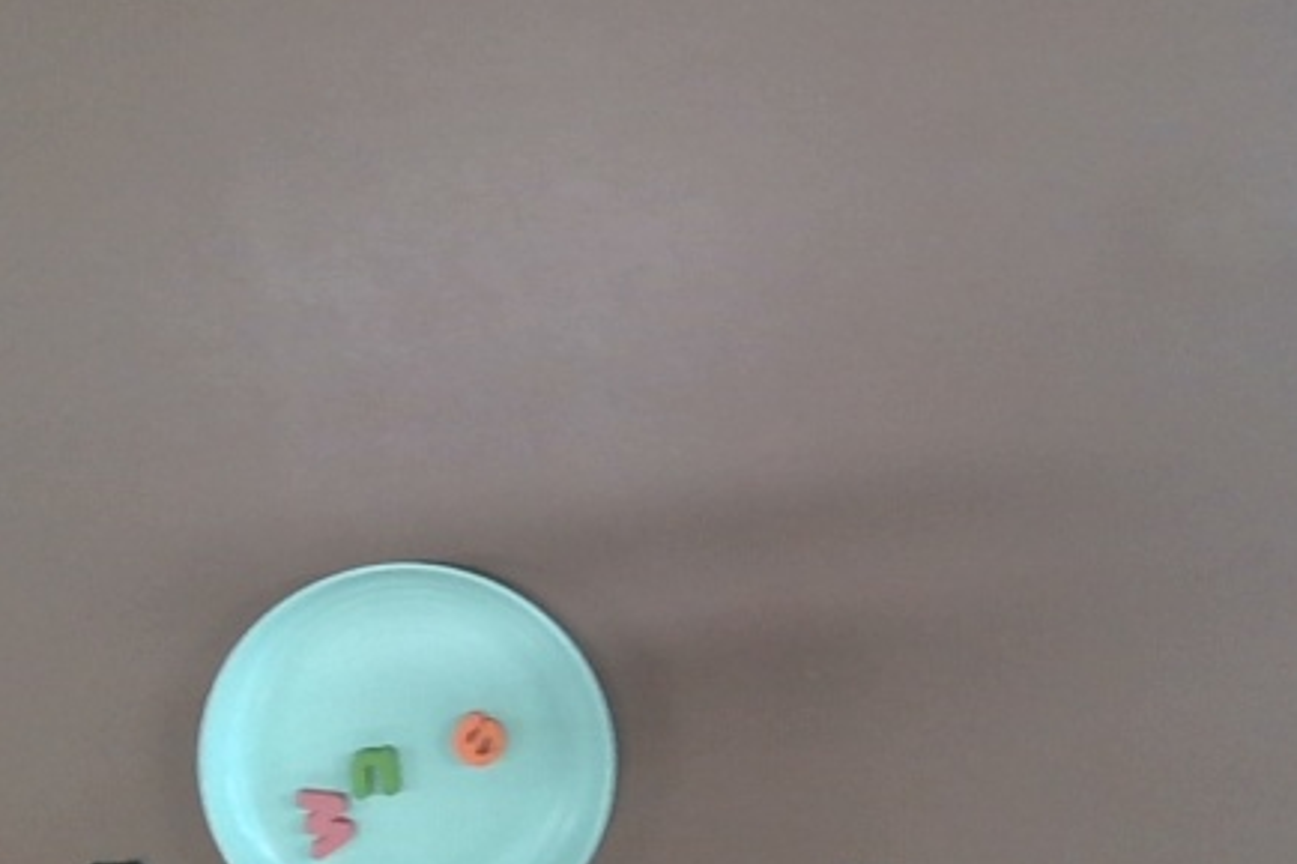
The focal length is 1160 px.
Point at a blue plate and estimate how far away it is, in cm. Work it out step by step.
Location: (407, 745)
Endpoints: (198, 763), (614, 763)
Size in pixels = 614 − 198 = 416 px
Physical size ≈ 20.0 cm
Distance from the camera = focal length × physical size / size in pixels = 1160 × 20.0 / 416 = 55.8 cm
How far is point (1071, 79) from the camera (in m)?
0.56
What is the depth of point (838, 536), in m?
0.57
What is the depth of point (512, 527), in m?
0.57
